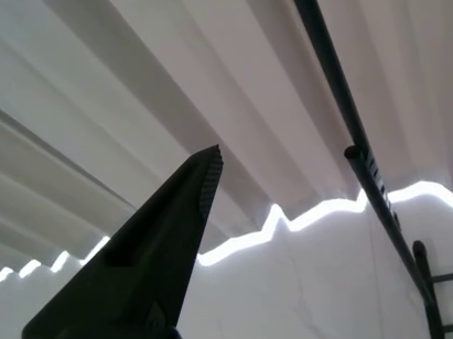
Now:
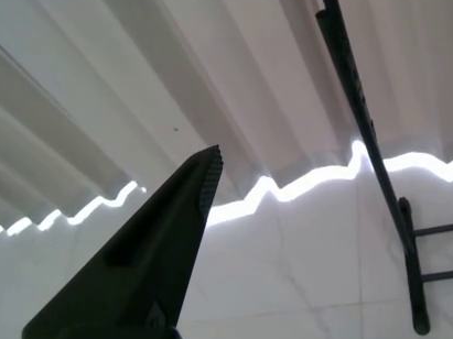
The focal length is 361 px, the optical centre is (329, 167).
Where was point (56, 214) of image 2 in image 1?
[65, 255]
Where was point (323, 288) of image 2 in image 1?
[345, 338]
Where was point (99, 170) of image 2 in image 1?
[107, 215]
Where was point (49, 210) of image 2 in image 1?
[57, 253]
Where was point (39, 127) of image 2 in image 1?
[42, 183]
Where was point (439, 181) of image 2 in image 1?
[452, 220]
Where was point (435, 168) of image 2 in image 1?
[448, 206]
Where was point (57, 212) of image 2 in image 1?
[65, 254]
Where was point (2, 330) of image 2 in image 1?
out of view
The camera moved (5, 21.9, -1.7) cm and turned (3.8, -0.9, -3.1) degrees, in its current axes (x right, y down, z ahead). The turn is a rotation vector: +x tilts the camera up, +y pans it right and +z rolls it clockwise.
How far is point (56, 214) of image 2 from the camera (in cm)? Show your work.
Match in image 1: (65, 255)
Lens distortion: too large to triangulate
Depth by eye ≈ 157.5 cm
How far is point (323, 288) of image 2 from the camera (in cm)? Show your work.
Match in image 1: (345, 338)
Lens distortion: small
Without the rotation = (345, 338) rotated by (-3.8, 0.9, 3.1) degrees = (341, 369)
Parallax in y = 369 − 288 = 81 px
Pixels from centre = 369 − 167 = 202 px
Depth = (focal length × move down − pixels from centre × move ahead) ÷ parallax = (361 × 21.9 − 202 × (-1.7)) ÷ 81 = (7905.9 − (-343.4)) ÷ 81 = 8249.3 ÷ 81 = 101.8 cm
